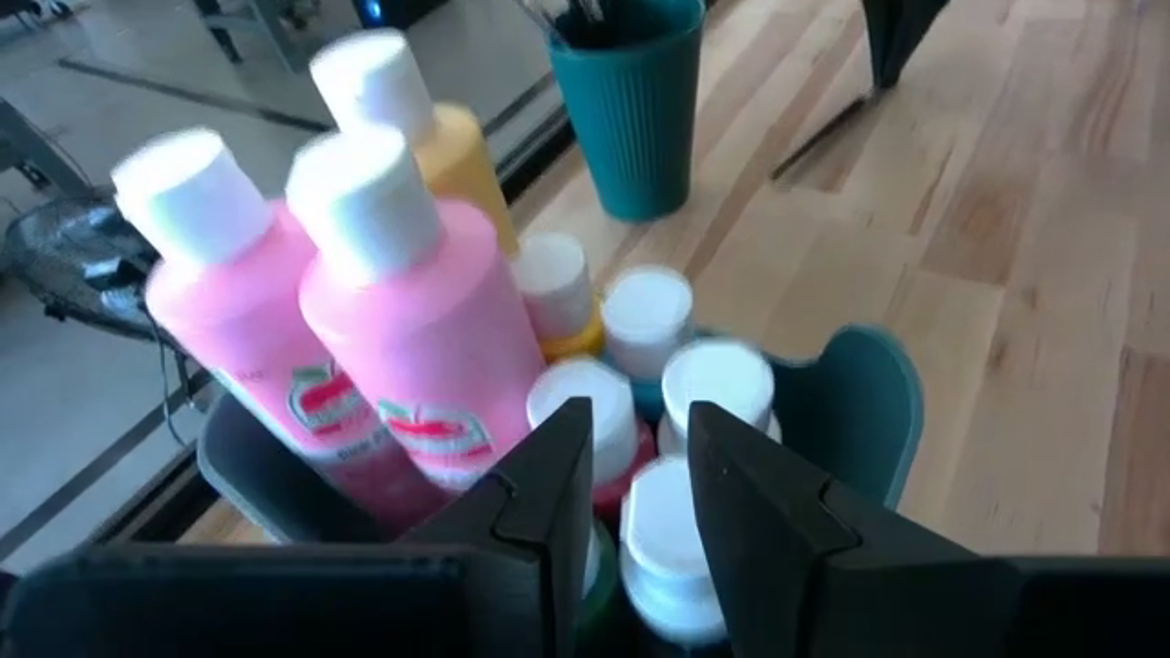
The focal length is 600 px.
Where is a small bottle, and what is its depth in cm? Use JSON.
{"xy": [412, 307], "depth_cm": 12.8}
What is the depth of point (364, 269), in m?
0.126
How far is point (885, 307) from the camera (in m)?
0.279
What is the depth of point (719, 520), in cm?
8.7
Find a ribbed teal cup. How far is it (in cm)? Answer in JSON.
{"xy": [627, 79], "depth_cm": 27.8}
